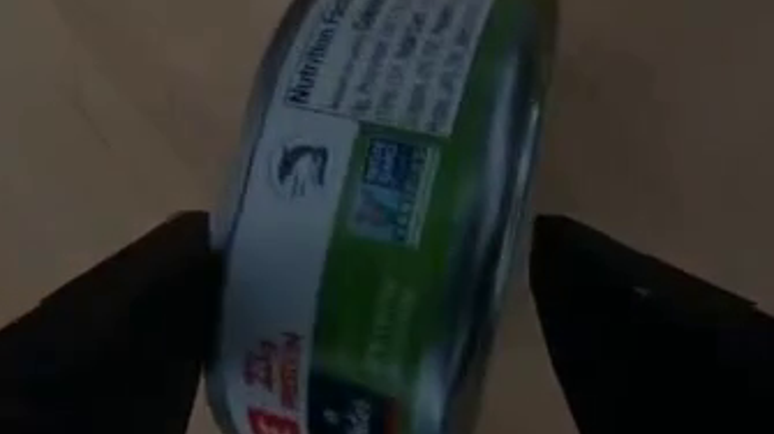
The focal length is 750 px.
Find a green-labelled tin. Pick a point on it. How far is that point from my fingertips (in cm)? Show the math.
Where the fingertips would meet: at (388, 248), depth ~ 11.0 cm
Green-labelled tin: at (368, 222), depth ~ 8.5 cm
Forward = object depth - fingertip depth = 8.5 - 11.0 = -2.5 cm
Right of the fingertips ~ -0.5 cm
Down from the fingertips ~ -0.7 cm
Straight-line distance = sqrt(forward**2 + right**2 + down**2) = sqrt((-2.5)**2 + (-0.5)**2 + (-0.7)**2) = 2.6 cm
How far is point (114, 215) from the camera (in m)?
0.196
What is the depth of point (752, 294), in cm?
14.5
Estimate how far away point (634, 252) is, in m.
0.091
